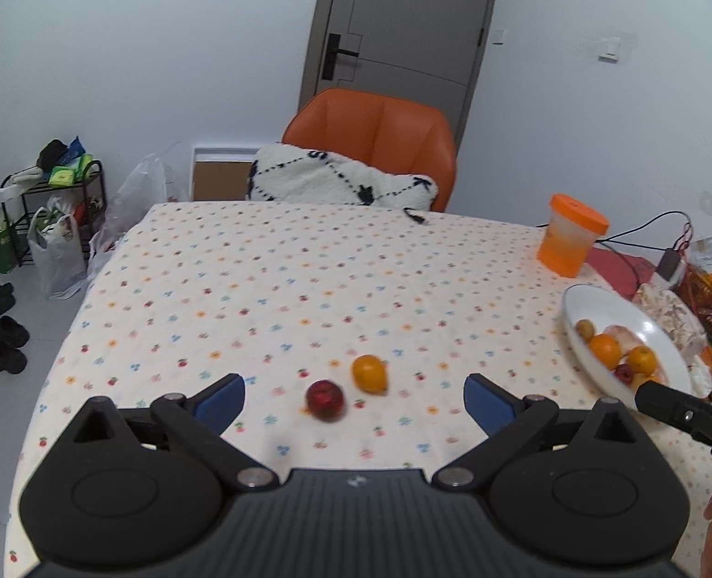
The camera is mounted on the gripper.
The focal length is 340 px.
Question: Compare the depth of the rack at <85, 194> and the surface at <120, 185>; which is closer to the camera?
Answer: rack at <85, 194>

Question: what depth is the white bowl at <604, 311> at
Use centimetres.
Answer: 35.7

Question: Range to the white cushion at <341, 180>? Use centimetres.
Answer: 82.0

Question: How far back from the lens is the small orange citrus at <370, 373>? Use centimetres.
Answer: 23.0

Question: Estimate the distance from the camera to the small red fruit at <326, 400>. Use centimetres.
Answer: 20.4

Question: quick q: the flowered tablecloth at <277, 283> under 40 centimetres from the cam? (yes/no)
Answer: Yes

Question: Which of the surface at <428, 83> or the orange chair at <373, 136> is the shorter distance from the camera?
Answer: orange chair at <373, 136>

